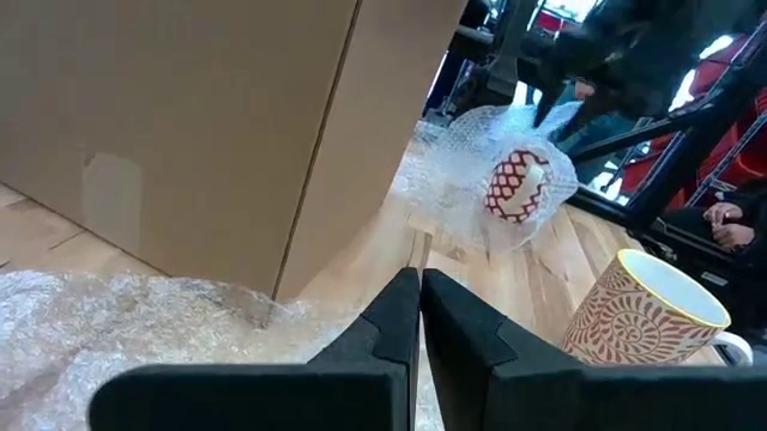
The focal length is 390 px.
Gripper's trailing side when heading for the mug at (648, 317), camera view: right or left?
left
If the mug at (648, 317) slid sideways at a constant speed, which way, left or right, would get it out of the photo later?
left
